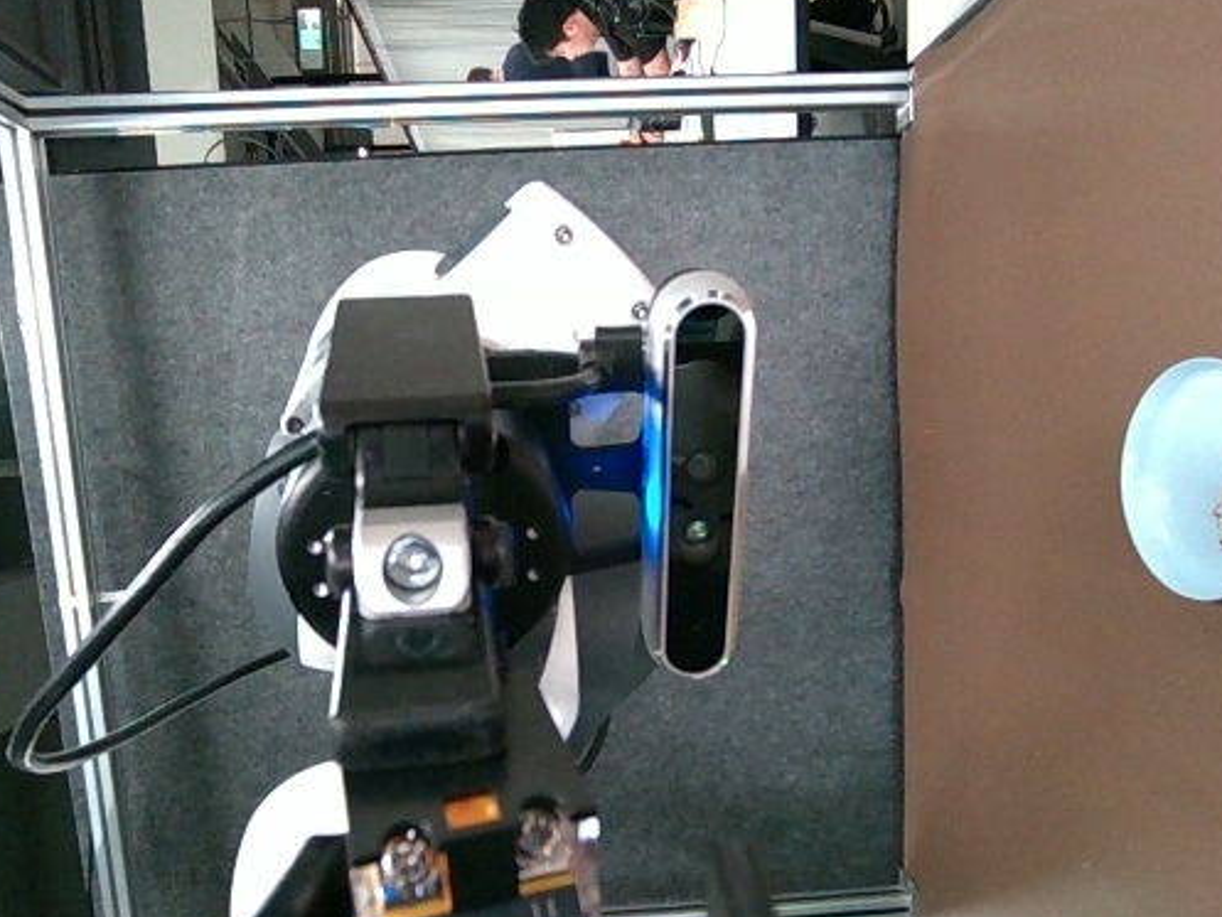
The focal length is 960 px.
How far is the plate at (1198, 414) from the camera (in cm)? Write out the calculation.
Real span ≈ 18.3 cm
Edge pixels: (1213, 357), (1213, 601)
Apparent span = 601 - 357 = 244 px
Depth = focal length · real span / apparent span = 960 · 18.3 / 244 = 72.0 cm
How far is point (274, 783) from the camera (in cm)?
141.8
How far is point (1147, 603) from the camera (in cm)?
82.3
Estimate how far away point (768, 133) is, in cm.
135.1
